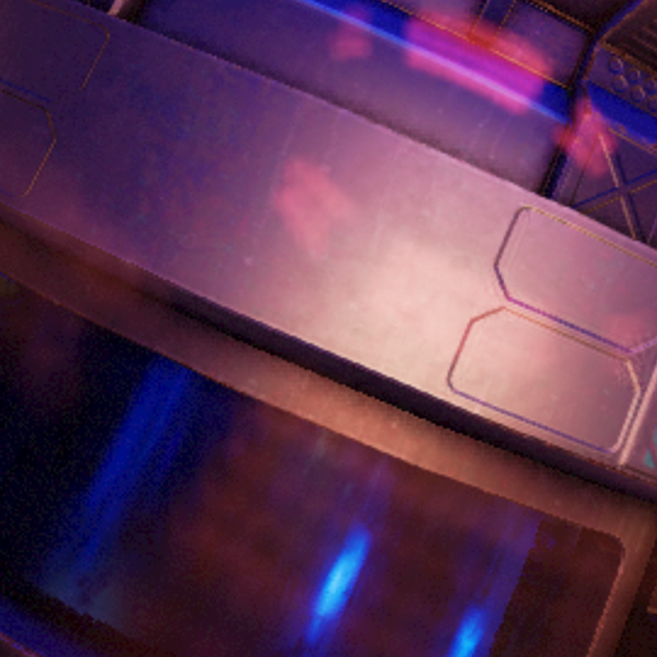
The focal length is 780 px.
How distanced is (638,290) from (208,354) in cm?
148

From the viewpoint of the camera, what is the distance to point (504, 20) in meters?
2.46

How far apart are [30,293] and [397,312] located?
181 centimetres

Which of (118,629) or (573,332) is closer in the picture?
(573,332)

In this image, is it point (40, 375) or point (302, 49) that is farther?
point (40, 375)

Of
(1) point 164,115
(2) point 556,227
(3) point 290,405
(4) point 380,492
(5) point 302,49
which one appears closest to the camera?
(2) point 556,227

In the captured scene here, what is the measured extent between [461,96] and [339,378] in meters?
1.03

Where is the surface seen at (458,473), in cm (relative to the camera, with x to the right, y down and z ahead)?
(48, 49, 287)

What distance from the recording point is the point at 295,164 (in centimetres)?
226

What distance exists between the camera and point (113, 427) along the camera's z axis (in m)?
3.20

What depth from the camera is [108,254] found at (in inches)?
94.9

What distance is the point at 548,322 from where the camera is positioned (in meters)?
2.25

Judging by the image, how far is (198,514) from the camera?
3120mm

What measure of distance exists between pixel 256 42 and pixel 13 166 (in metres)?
0.83

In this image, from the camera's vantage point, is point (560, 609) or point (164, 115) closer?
point (164, 115)

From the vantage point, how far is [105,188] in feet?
7.91

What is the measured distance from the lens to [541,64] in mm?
2666

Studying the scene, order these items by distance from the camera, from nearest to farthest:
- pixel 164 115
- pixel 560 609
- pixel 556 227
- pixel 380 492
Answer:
pixel 556 227, pixel 164 115, pixel 380 492, pixel 560 609

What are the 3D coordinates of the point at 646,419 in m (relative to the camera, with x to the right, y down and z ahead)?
(0.97, 0.27, 2.35)

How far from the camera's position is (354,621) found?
10.2 feet

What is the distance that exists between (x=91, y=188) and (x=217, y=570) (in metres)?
1.47

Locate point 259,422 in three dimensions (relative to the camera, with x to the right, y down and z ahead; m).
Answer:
(-0.23, 0.31, 3.07)

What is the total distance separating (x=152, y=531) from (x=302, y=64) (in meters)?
1.76
